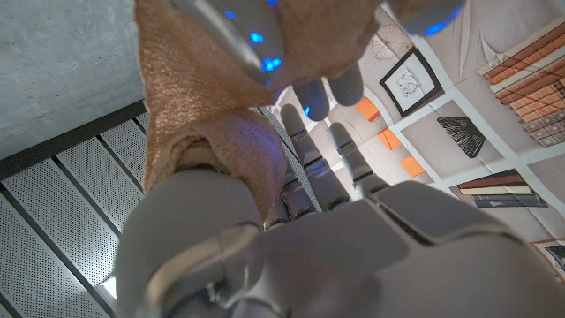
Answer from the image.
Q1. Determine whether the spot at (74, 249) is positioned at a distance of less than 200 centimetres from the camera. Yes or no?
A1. yes

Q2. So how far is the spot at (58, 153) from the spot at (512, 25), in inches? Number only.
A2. 65.0

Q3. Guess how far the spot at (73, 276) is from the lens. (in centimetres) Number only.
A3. 90.8

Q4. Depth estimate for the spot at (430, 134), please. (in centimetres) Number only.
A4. 48.1

